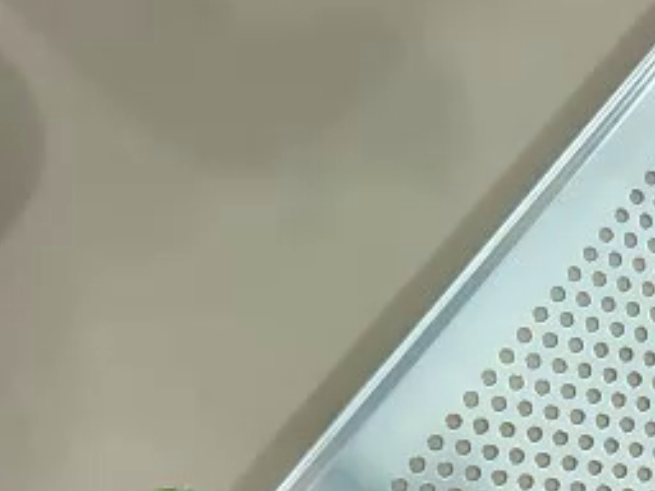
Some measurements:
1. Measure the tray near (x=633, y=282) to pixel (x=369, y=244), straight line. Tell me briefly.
Somewhere around 3 inches.
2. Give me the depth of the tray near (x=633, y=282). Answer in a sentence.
Its depth is about 11 inches.
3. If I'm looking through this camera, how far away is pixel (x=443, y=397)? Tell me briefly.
Around 10 inches.
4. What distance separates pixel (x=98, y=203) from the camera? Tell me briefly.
Depth: 10 inches.
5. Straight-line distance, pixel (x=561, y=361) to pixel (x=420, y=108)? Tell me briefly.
Roughly 3 inches in a straight line.
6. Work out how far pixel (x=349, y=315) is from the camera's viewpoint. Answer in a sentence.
I'd estimate 10 inches.
